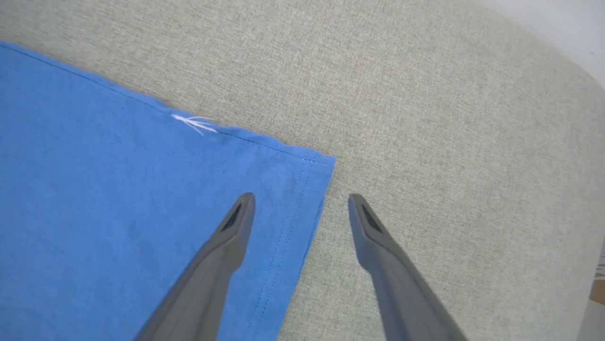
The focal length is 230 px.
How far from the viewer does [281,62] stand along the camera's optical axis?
0.504ft

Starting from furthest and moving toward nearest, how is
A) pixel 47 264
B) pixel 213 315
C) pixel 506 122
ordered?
pixel 506 122 → pixel 47 264 → pixel 213 315

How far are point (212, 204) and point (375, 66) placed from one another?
0.145m

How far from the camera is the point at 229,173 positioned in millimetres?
142

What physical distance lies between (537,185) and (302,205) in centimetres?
18.8

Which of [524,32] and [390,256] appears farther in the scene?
[524,32]

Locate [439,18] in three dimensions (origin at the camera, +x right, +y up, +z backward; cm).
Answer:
(10.8, 13.4, -17.9)

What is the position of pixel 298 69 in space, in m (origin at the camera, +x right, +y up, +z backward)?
(-0.003, 0.079, -0.155)

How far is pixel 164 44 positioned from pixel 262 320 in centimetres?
18.3

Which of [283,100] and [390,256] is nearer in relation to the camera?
[390,256]

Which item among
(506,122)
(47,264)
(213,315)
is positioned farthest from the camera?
(506,122)

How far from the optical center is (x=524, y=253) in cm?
17.2

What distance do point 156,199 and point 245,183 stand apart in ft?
0.172

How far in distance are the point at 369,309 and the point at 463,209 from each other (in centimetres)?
9.8

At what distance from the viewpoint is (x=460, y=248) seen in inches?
6.48

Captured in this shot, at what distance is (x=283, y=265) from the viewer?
0.479 ft

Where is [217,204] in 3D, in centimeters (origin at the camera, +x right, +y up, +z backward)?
(-5.2, -1.0, -14.1)

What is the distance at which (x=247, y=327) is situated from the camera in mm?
142

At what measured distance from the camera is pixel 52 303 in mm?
128

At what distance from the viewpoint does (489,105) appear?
0.577 feet

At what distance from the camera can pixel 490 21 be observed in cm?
18.9

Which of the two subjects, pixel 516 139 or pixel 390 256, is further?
pixel 516 139
